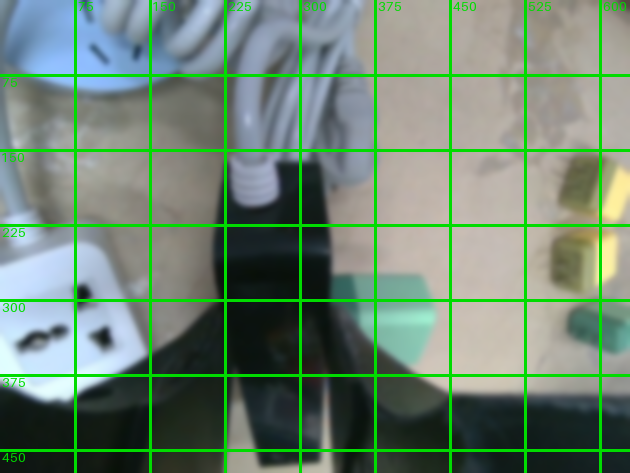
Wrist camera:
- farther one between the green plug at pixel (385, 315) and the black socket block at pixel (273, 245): green plug
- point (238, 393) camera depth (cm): 23.6
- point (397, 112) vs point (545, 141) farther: point (545, 141)
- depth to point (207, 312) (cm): 12.8
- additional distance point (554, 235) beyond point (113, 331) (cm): 17.5
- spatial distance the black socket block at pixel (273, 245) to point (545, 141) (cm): 28.4
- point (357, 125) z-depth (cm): 18.0
